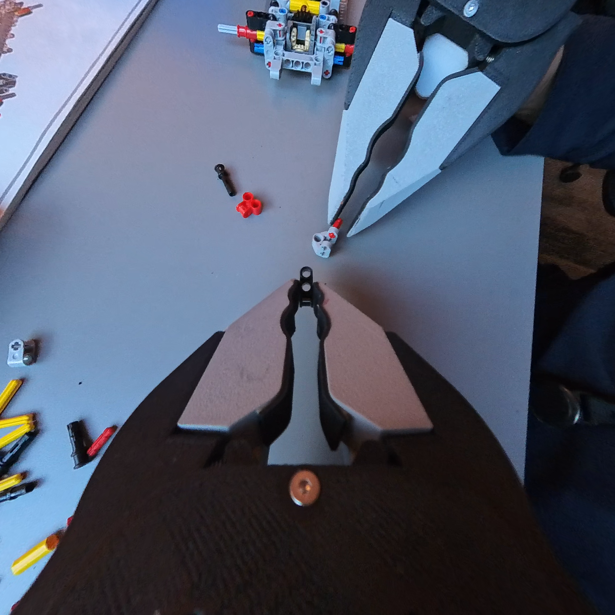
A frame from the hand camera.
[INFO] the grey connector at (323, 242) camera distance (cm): 17.6
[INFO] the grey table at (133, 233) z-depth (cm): 17.8
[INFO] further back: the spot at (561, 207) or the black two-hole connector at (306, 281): spot at (561, 207)
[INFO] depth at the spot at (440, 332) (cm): 17.7
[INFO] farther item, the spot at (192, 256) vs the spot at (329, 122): spot at (329, 122)
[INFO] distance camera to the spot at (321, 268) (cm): 18.2
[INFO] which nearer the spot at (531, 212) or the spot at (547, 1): spot at (547, 1)
